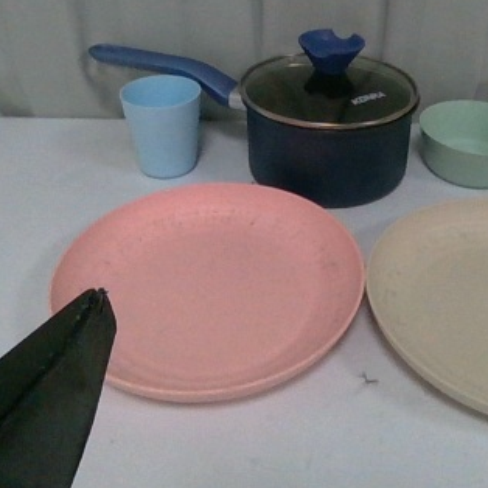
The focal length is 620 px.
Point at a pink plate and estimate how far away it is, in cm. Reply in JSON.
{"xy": [232, 283], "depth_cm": 48.4}
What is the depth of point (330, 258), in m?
0.49
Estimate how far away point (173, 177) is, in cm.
61.9
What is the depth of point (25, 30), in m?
0.64
